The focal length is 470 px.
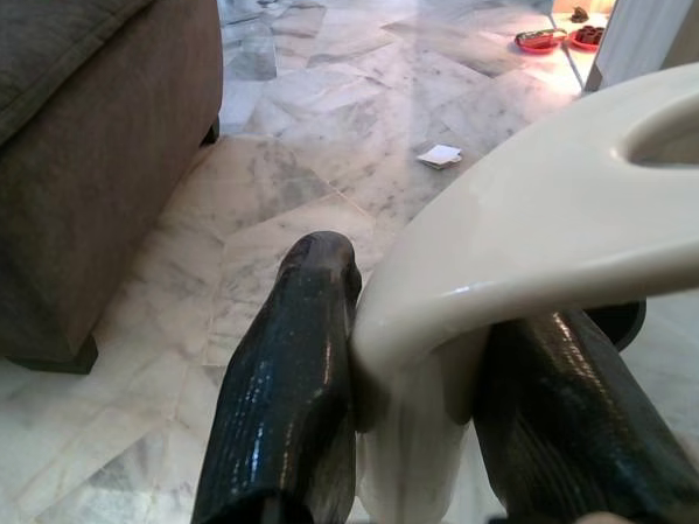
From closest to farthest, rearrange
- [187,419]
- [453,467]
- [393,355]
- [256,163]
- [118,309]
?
1. [393,355]
2. [453,467]
3. [187,419]
4. [118,309]
5. [256,163]

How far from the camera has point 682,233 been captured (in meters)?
0.064

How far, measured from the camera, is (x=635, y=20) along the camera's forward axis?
1.227 metres

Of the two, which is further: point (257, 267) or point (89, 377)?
point (257, 267)

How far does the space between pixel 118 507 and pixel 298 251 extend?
0.817 m

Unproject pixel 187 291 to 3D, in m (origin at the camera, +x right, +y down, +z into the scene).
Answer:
(-0.343, 0.062, 0.996)

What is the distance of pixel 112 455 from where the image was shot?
2.560 feet

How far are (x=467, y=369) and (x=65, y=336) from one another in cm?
85.0

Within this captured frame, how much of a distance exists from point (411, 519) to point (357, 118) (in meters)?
1.440

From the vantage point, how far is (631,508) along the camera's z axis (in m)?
0.069

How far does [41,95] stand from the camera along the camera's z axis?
0.628 meters

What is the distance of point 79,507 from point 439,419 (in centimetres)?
86.0

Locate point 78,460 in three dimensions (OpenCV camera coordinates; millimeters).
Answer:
(-447, 328, 777)

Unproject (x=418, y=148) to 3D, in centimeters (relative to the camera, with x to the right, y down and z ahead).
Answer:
(19.4, -31.9, 132.7)

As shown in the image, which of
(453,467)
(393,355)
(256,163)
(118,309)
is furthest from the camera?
(256,163)

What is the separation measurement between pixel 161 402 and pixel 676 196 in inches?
35.26

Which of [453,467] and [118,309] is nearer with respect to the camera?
[453,467]

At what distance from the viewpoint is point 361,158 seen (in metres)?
1.306

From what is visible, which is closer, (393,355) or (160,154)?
(393,355)

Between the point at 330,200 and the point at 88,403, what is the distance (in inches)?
26.88

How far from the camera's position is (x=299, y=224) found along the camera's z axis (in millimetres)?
1129

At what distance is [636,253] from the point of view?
0.066 meters

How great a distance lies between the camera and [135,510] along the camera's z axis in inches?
28.45
